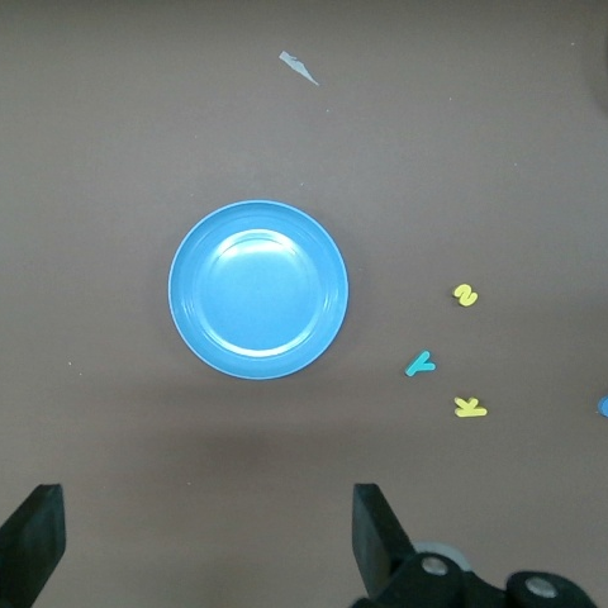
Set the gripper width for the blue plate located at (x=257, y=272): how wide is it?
7.7 inches, roughly.
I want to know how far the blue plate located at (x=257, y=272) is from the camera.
Depth: 21.9 inches.
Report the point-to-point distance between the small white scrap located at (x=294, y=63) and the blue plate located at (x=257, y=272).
Around 9.3 inches, point to point.
